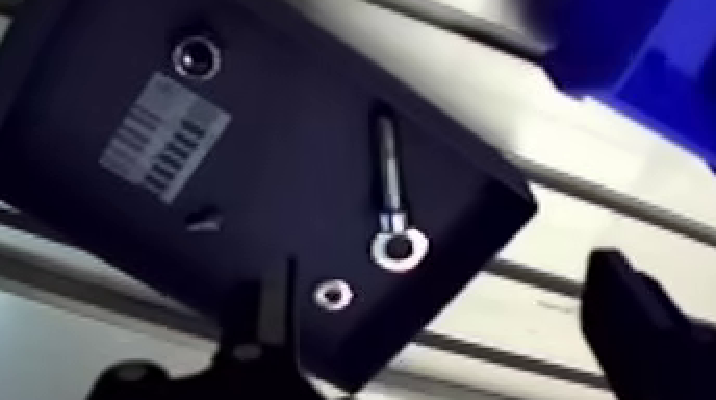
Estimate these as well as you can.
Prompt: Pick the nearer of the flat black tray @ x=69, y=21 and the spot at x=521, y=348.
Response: flat black tray @ x=69, y=21

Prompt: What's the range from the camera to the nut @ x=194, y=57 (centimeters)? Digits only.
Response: 29.7

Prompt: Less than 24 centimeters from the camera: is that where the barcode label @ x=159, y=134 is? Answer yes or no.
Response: No.

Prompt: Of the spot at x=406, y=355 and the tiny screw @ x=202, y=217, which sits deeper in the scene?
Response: spot at x=406, y=355

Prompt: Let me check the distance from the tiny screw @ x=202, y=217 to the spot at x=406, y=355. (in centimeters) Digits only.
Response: 12.8

